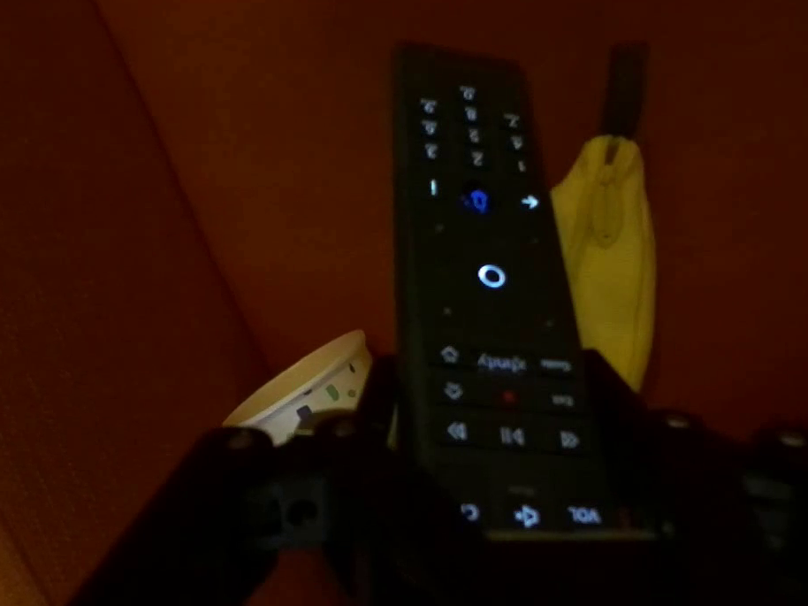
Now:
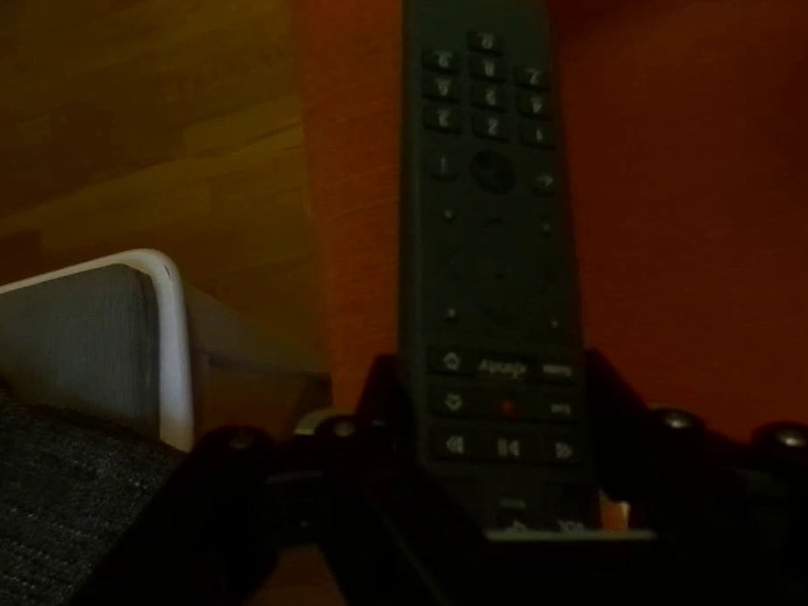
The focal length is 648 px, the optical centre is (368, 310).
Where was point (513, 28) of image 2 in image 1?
moved
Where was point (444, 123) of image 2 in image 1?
moved
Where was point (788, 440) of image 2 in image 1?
on the gripper
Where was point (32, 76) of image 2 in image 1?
out of view
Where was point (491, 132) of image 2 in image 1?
moved
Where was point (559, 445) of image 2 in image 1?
moved
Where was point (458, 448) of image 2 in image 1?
moved
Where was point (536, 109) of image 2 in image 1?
moved
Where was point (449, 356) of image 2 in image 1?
moved
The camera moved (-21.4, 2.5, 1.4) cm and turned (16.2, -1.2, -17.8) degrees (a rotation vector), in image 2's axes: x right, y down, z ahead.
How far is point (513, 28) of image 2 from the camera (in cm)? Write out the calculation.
In image 1: it moved, so can't triangulate
Depth ≈ 18.3 cm
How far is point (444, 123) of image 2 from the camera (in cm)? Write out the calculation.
In image 1: it moved, so can't triangulate
Depth ≈ 16.8 cm
